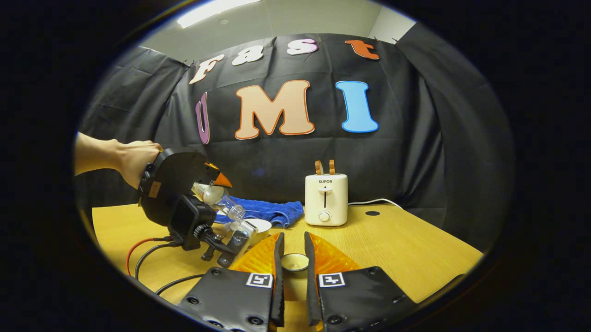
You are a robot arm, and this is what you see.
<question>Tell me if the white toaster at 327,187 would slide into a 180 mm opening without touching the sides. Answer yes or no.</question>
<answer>Yes.</answer>
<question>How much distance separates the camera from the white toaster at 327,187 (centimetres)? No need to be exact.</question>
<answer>40 cm.</answer>
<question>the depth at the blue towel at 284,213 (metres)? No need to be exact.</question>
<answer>0.43 m.</answer>
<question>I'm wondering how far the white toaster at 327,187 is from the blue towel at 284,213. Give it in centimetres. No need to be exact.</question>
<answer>16 cm.</answer>
